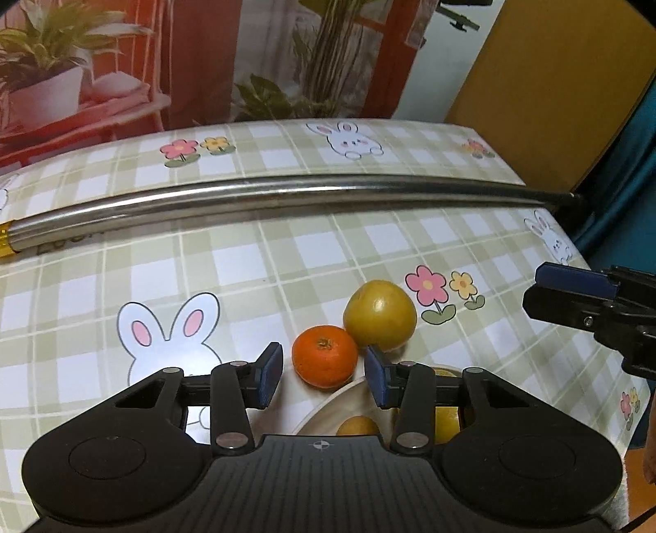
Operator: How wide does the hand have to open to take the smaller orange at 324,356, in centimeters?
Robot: 3.9 cm
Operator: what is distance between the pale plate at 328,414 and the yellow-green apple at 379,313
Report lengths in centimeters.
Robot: 6.5 cm
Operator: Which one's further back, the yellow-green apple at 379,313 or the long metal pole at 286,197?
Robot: the long metal pole
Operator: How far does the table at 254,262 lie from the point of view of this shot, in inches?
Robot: 8.8 in
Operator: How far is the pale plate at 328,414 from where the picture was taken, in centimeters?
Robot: 15.4 cm
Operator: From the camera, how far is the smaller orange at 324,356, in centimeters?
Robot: 16.8 cm
